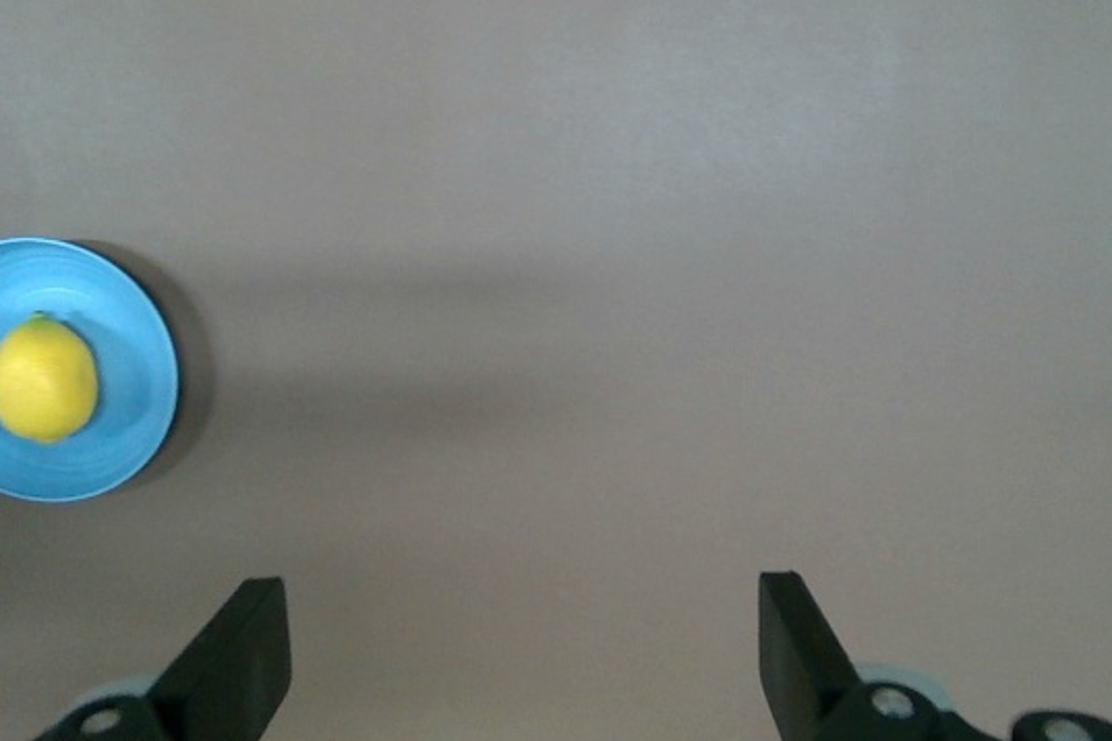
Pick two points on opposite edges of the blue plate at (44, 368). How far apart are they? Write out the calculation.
Real size ≈ 19.7 cm
Edges: (44, 239), (44, 499)
Apparent size = 499 - 239 = 260 px
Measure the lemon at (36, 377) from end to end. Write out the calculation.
Real size ≈ 7.7 cm
Edges: (1, 342), (83, 424)
Apparent size = √((83 - 1)² + (424 - 342)²) = 116 px
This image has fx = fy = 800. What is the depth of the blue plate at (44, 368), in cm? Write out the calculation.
Distance = focal length × real size / apparent size = 800 × 19.7 / 260 = 60.6 cm
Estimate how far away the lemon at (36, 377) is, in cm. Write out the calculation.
Distance = focal length × real size / apparent size = 800 × 7.7 / 116 = 53.1 cm
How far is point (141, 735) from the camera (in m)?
0.10
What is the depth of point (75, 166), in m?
0.58
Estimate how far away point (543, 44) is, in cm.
56.9
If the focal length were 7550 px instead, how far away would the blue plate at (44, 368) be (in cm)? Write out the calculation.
Distance = focal length × real size / apparent size = 7550 × 19.7 / 260 = 572.1 cm
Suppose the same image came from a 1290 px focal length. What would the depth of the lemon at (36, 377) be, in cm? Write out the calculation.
Distance = focal length × real size / apparent size = 1290 × 7.7 / 116 = 85.6 cm
